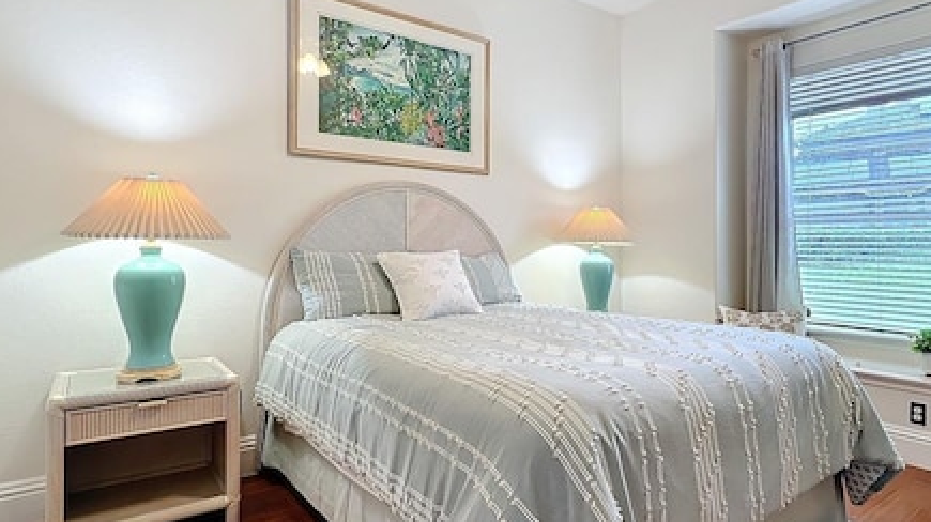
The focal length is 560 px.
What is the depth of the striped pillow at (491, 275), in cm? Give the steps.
Edge pixels: (461, 256), (521, 301)
Real size ≈ 42.7 cm
Size in the image = √((521 − 461)² + (301 − 256)²) = 75 px
Distance from the camera = focal length × real size / size in the image = 560 × 42.7 / 75 = 318.8 cm
